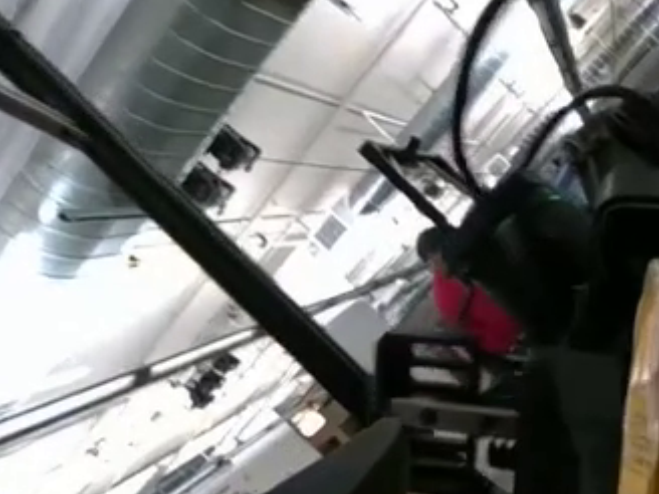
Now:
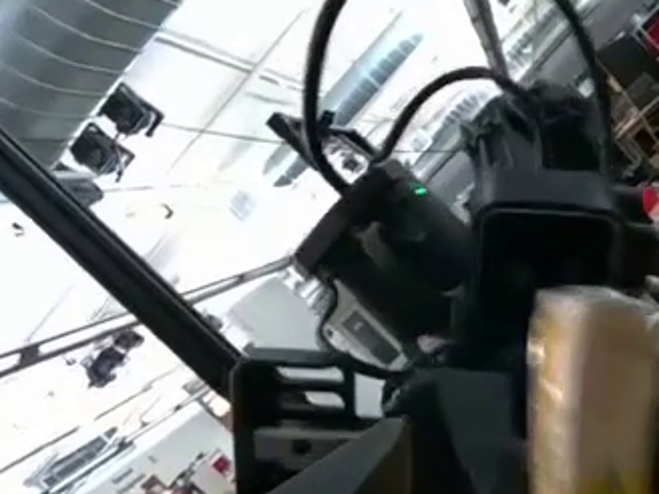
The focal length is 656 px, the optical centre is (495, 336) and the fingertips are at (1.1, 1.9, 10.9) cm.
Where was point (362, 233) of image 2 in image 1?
[496, 234]
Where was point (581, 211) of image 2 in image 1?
out of view
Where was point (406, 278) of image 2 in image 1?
[534, 274]
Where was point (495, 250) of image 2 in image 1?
[615, 242]
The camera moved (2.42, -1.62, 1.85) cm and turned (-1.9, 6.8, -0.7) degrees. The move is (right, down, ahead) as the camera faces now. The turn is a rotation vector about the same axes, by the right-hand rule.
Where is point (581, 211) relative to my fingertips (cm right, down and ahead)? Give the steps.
In image 1: out of view, so can't triangulate
Depth by eye ≈ 19.2 cm
Right of the camera = (x - centre x) * depth / focal length = (581 - 495) * 19.2 / 656 = 2.5 cm
Down from the camera = (y - centre y) * depth / focal length = (211 - 336) * 19.2 / 656 = -3.7 cm
Offset = (right, down, depth) - fingertips = (2.5, -3.7, 19.2) - (1.1, 1.9, 10.9) = (1.4, -5.6, 8.3) cm
Would the fingertips close on that exact spot? no
